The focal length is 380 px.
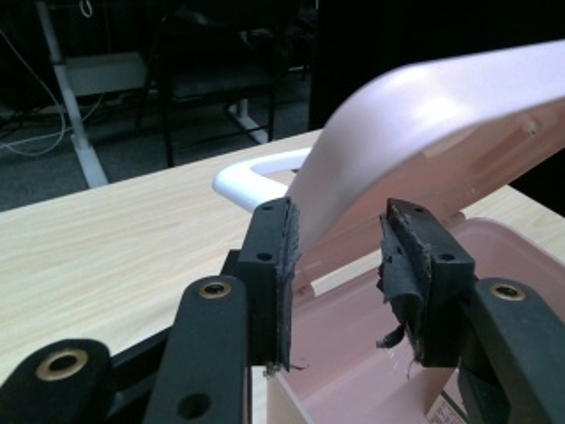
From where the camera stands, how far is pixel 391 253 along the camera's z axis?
9.0 cm

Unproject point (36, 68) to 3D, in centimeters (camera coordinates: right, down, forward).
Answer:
(-101.4, -59.5, 164.2)

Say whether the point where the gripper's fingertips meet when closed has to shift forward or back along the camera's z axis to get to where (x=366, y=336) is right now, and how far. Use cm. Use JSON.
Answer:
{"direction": "forward", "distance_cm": 19.1}

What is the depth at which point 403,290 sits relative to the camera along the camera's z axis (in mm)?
78

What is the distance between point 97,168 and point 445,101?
1669 mm

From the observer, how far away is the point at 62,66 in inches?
56.17

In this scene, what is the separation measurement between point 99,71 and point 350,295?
5.237 ft

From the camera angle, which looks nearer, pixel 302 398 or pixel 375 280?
pixel 375 280

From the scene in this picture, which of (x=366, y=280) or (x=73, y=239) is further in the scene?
(x=73, y=239)

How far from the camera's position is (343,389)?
1.020ft

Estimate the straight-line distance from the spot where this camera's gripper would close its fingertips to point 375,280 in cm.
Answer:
15.3

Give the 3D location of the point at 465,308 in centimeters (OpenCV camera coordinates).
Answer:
(3.5, 1.8, 7.0)

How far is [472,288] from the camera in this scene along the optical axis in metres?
0.069

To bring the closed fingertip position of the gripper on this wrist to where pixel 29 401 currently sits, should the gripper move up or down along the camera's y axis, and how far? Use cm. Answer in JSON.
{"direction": "down", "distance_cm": 1.7}

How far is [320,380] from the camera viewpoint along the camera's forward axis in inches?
12.06

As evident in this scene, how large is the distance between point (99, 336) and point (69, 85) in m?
1.428

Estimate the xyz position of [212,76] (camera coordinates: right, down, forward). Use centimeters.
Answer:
(-24.1, -47.2, 135.4)

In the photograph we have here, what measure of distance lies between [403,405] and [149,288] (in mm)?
256

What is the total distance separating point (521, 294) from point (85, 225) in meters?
0.470

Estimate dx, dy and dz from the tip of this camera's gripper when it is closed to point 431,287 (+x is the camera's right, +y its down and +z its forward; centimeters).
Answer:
(1.2, 0.7, -4.0)

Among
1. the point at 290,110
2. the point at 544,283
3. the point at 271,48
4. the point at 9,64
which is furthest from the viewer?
the point at 290,110

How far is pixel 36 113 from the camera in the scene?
1873 millimetres

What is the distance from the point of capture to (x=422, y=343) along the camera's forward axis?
76mm

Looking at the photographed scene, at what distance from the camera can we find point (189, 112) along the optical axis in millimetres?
2068

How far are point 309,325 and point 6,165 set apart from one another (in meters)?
1.776

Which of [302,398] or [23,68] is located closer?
[302,398]

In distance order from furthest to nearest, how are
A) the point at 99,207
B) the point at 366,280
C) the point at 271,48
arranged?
the point at 271,48, the point at 99,207, the point at 366,280
